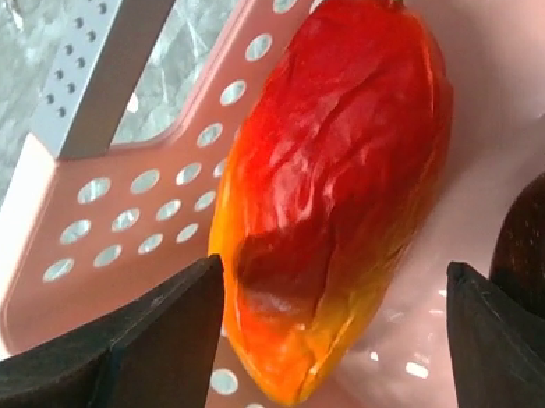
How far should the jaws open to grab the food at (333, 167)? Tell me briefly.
Approximately 1.9 inches.
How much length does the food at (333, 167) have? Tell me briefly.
I'd guess 3.9 inches.
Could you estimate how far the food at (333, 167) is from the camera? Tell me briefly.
Roughly 5.5 inches.
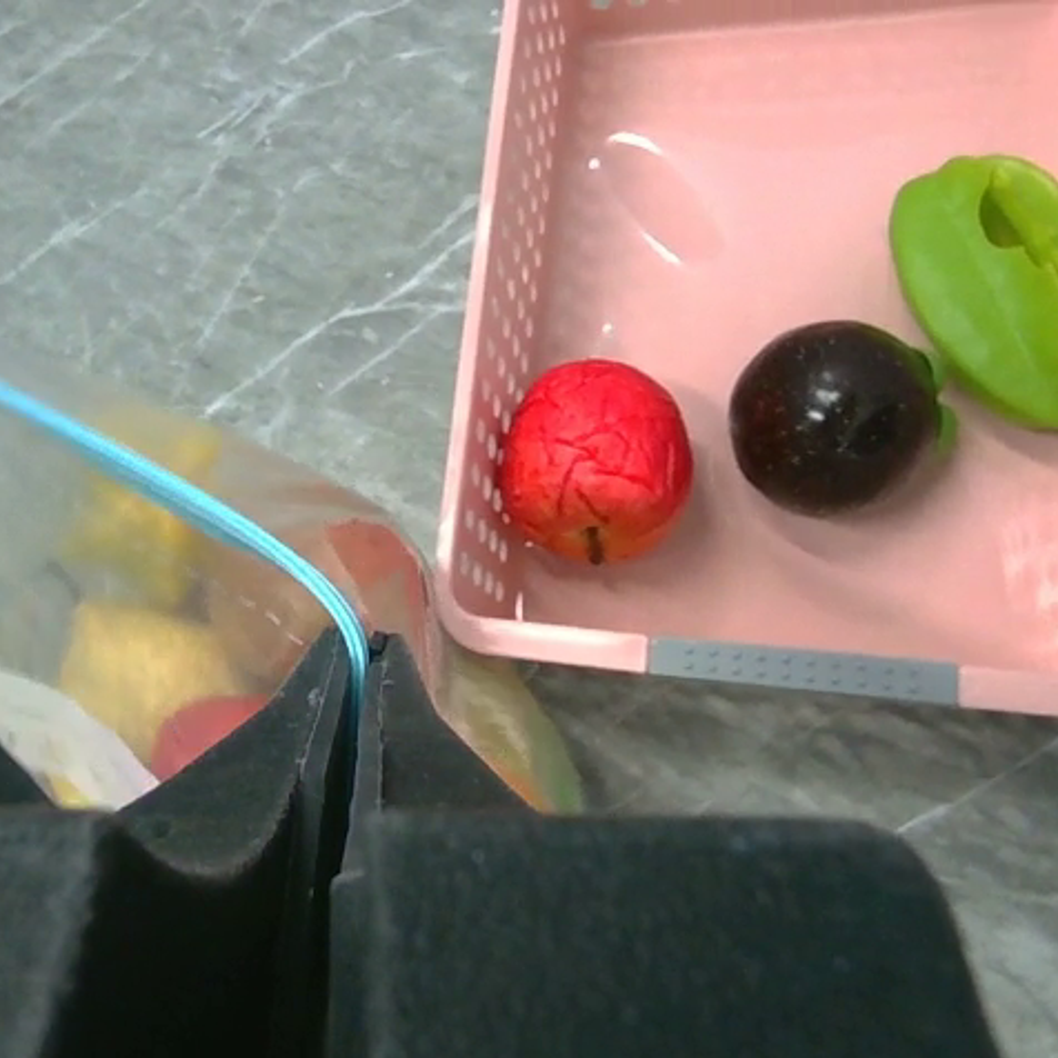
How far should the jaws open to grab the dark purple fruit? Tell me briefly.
Approximately 2.5 inches.
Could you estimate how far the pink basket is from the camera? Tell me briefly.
Roughly 15.6 inches.
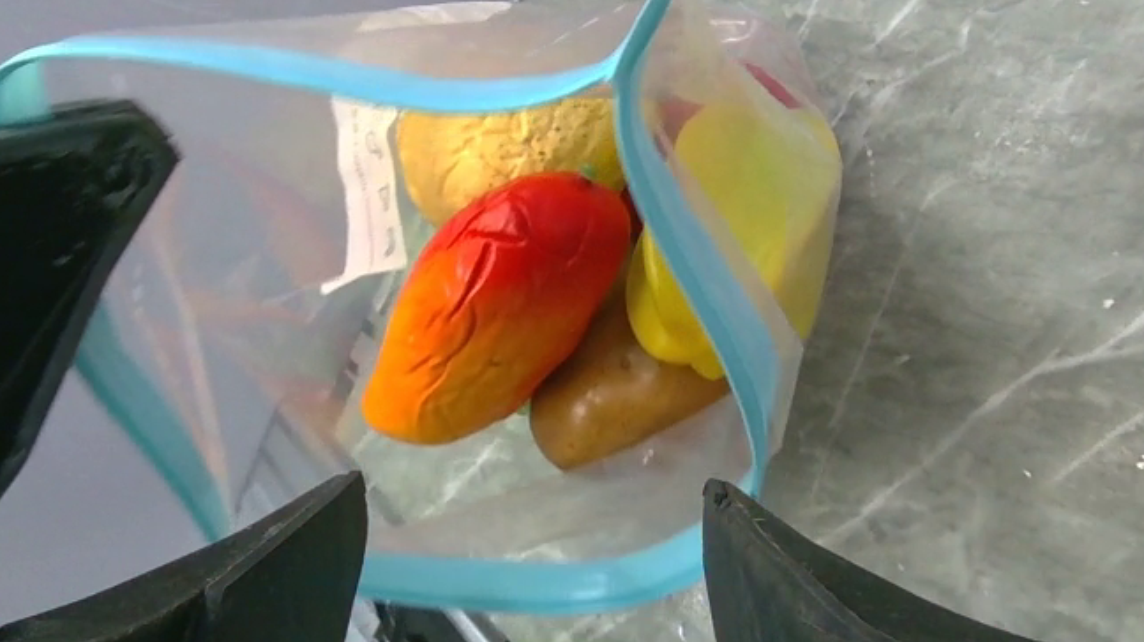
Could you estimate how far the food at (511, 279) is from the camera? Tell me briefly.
Roughly 8.1 inches.
